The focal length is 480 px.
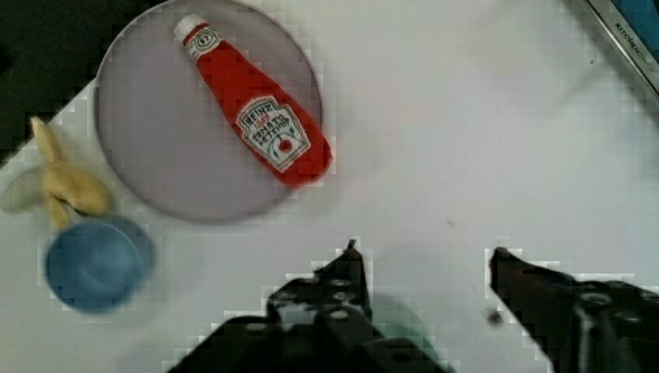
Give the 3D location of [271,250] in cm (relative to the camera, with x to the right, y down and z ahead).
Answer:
(-7.3, 7.6, 53.7)

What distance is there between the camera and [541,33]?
546mm

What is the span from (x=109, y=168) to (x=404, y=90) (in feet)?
1.08

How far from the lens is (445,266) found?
1.761 ft

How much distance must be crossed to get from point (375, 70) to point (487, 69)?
128 millimetres

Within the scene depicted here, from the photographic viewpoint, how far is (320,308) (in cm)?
11.4

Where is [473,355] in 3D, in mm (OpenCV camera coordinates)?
(151, 190, 531)

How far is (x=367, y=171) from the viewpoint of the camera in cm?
53.8

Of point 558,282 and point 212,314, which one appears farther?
point 212,314

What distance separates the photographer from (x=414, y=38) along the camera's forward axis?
0.54m

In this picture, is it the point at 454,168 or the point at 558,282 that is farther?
the point at 454,168

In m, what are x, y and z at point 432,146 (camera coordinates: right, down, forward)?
(0.109, -0.040, 0.541)

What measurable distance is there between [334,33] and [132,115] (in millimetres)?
232

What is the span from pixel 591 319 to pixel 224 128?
44.3 centimetres

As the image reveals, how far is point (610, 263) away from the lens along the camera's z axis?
1.765ft

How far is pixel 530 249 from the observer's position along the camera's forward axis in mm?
539

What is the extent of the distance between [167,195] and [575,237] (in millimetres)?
451

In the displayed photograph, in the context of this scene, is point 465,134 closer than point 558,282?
No

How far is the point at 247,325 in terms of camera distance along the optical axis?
0.10 meters

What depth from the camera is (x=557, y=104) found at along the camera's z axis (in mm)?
549

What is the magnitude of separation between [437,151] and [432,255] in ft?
0.38
